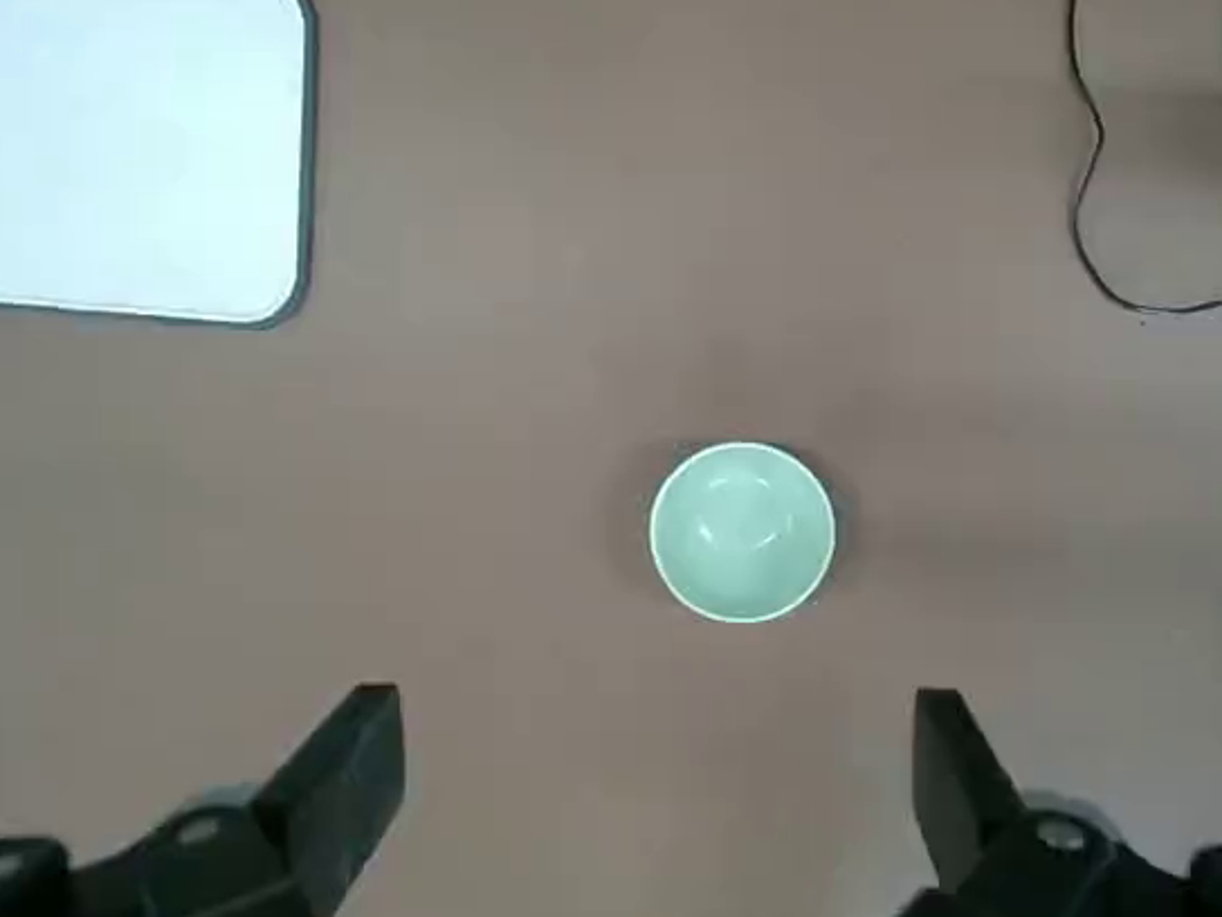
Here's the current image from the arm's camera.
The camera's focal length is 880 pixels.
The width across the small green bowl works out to 12.9 cm.
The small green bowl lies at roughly 61.6 cm from the camera.
